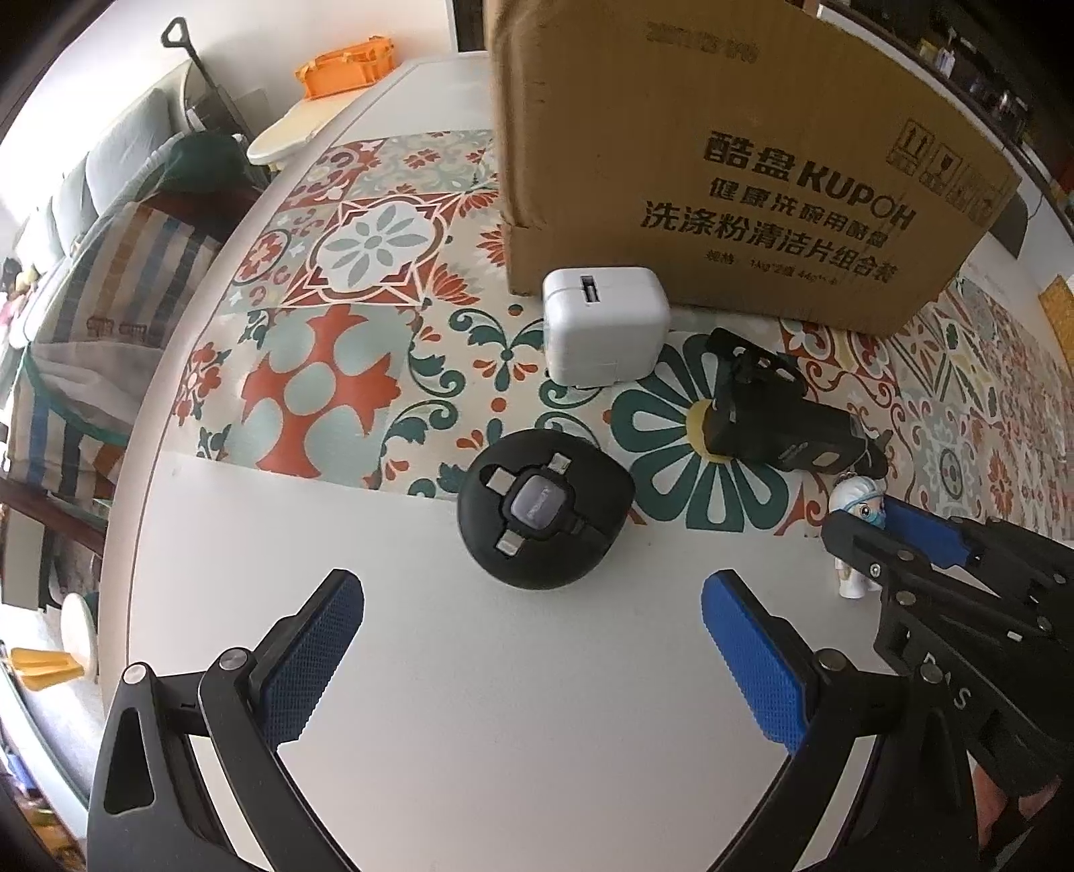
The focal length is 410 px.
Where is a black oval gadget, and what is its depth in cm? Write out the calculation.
Position in the image: (546, 504)
Edges: (495, 576), (583, 440)
Size in pixels = sqrt((583 - 495)^2 + (576 - 440)^2) = 162 px
Real size: about 5.4 cm
Distance from the camera = focal length * real size / size in pixels = 410 * 5.4 / 162 = 13.7 cm
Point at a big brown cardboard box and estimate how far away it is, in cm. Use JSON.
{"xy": [740, 149], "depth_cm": 9.5}
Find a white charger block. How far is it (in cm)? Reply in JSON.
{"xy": [605, 316], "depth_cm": 13.3}
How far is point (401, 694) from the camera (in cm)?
13.2
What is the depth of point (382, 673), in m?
0.14
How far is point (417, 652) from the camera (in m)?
0.14
